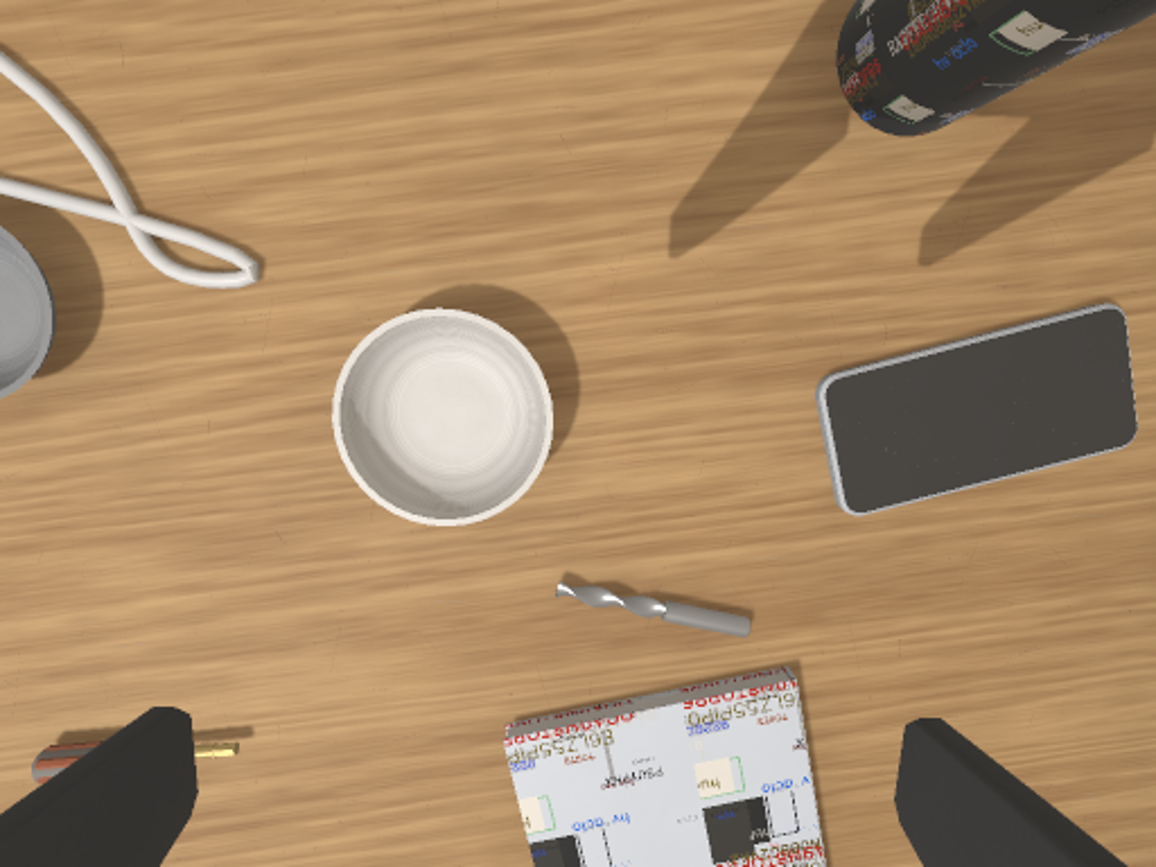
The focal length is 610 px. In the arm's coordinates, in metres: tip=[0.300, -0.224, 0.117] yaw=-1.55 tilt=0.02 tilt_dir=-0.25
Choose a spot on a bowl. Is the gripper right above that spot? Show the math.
Bowl: pixel (443, 416)
Where the gripper would land: (558, 457)
Gap right in the image ≈ -0.053 m
Gap up in the image ≈ 0.019 m
Image right, in the arm's axes = (cos(yaw), sin(yaw)) = (cos(-1.55), sin(-1.55)) = (0.021, -1.000)
Image up, in the arm's axes = (-sin(yaw), cos(yaw)) = (1.000, 0.021)
Move = gap right · image right + gap up · image up = -0.053 · (0.021, -1.000) + 0.019 · (1.000, 0.021) = (0.018, 0.053) m
Goal = tip + move = (0.300, -0.224) + (0.018, 0.053) = (0.318, -0.171) m
Distance to move = √(0.018² + 0.053²) = 0.056 m
Lined up (within 0.02 m)? 0.056 ≥ 0.02, so no
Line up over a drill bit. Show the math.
Drill bit: pixel (662, 610)
Where the gripper would land: (558, 457)
Gap right in the image ≈ 0.052 m
Gap up in the image ≈ -0.072 m
Image right, in the arm's axes = (cos(yaw), sin(yaw)) = (cos(-1.55), sin(-1.55)) = (0.021, -1.000)
Image up, in the arm's axes = (-sin(yaw), cos(yaw)) = (1.000, 0.021)
Move = gap right · image right + gap up · image up = 0.052 · (0.021, -1.000) + (-0.072) · (1.000, 0.021) = (-0.071, -0.054) m
Goal = tip + move = (0.300, -0.224) + (-0.071, -0.054) = (0.229, -0.278) m
Distance to move = √((-0.071)² + (-0.054)²) = 0.089 m
Lined up before the move (within 0.02 m)? 0.089 ≥ 0.02, so no
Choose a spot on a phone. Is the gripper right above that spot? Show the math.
Phone: pixel (978, 409)
Where the gripper would land: (558, 457)
Gap right in the image ≈ 0.193 m
Gap up in the image ≈ 0.028 m
Image right, in the arm's axes = (cos(yaw), sin(yaw)) = (cos(-1.55), sin(-1.55)) = (0.021, -1.000)
Image up, in the arm's axes = (-sin(yaw), cos(yaw)) = (1.000, 0.021)
Move = gap right · image right + gap up · image up = 0.193 · (0.021, -1.000) + 0.028 · (1.000, 0.021) = (0.032, -0.192) m
Goal = tip + move = (0.300, -0.224) + (0.032, -0.192) = (0.332, -0.416) m
Distance to move = √(0.032² + (-0.192)²) = 0.195 m
Lined up (within 0.02 m)? 0.195 ≥ 0.02, so no
